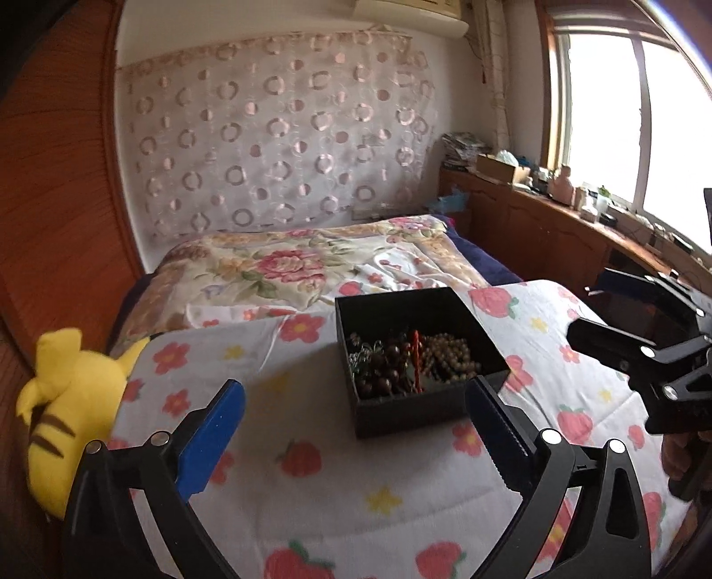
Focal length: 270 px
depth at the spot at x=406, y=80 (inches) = 59.4
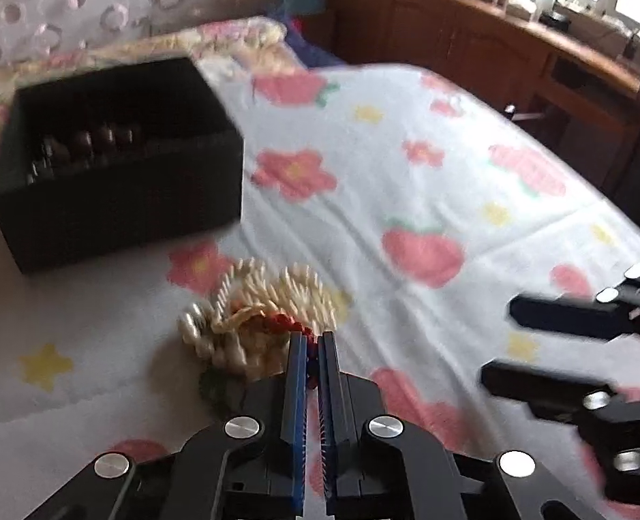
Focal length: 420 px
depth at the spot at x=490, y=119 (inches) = 15.2
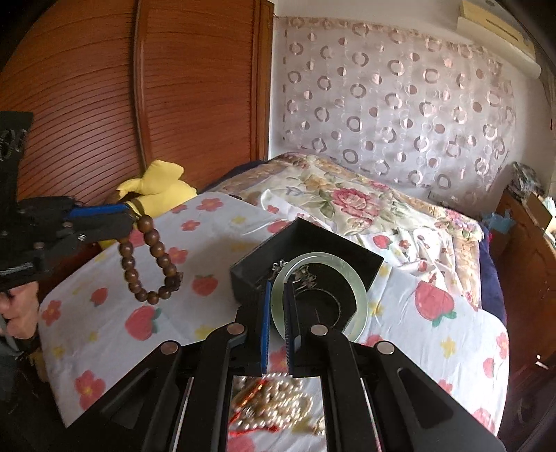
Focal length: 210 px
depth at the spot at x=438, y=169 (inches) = 56.3
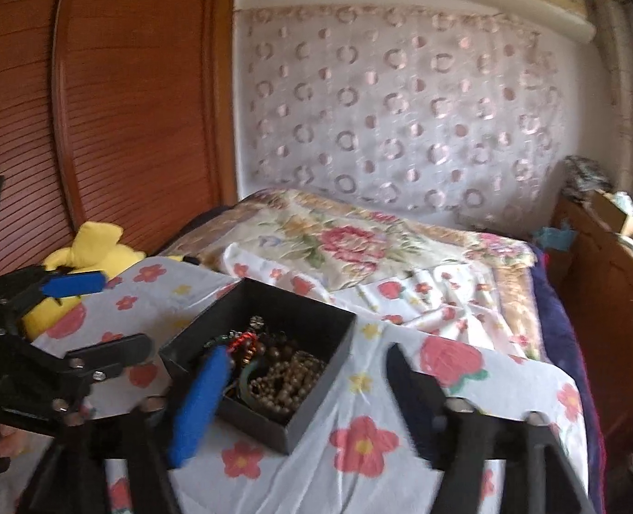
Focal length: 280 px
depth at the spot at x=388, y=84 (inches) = 62.6
